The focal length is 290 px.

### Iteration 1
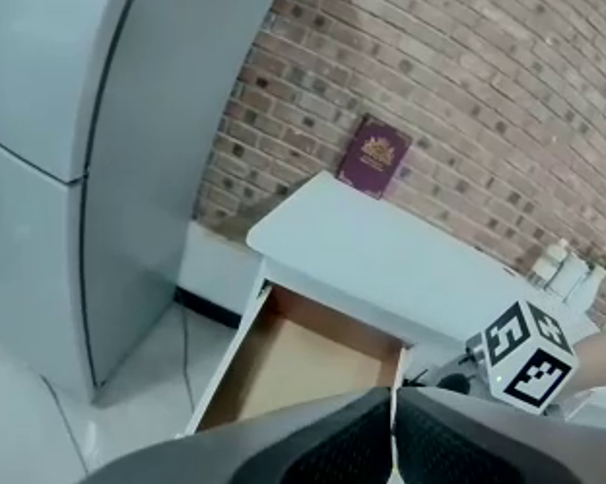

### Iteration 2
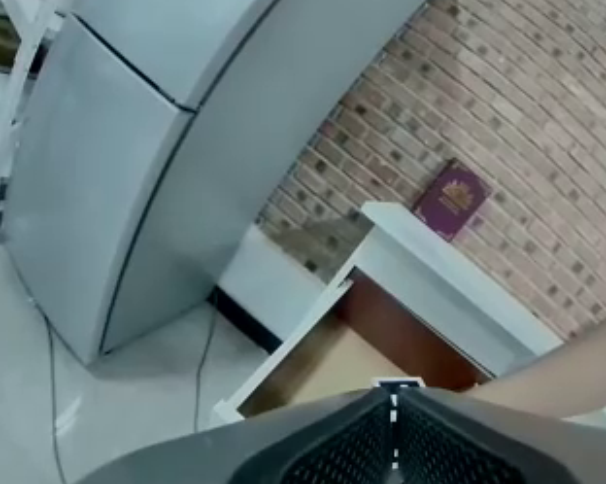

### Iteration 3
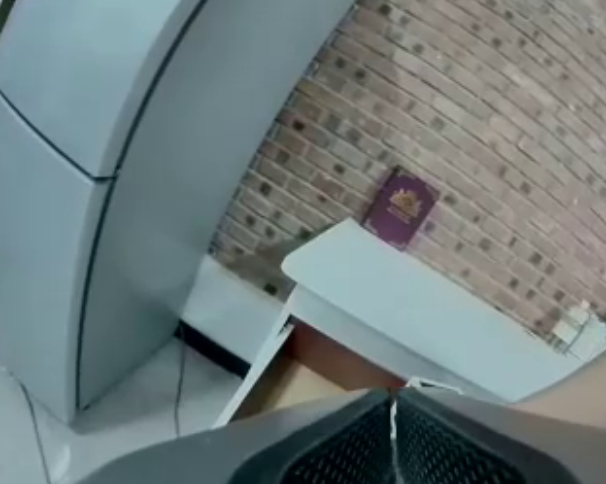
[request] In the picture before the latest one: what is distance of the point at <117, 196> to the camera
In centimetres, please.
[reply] 51.0 centimeters
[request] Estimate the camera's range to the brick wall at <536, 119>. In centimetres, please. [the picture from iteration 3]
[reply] 70.2 centimeters
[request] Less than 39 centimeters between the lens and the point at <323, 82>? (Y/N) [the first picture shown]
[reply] N
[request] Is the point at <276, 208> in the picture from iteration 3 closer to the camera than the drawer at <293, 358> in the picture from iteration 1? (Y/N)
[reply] N
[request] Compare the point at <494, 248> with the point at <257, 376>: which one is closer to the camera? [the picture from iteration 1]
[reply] the point at <257, 376>
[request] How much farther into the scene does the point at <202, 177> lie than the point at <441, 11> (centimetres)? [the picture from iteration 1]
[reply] 35.7 centimeters
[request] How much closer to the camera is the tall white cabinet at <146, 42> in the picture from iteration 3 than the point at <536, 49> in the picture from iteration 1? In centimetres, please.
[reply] 26.9 centimeters
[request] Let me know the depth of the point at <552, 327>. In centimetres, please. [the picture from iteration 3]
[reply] 80.0 centimeters
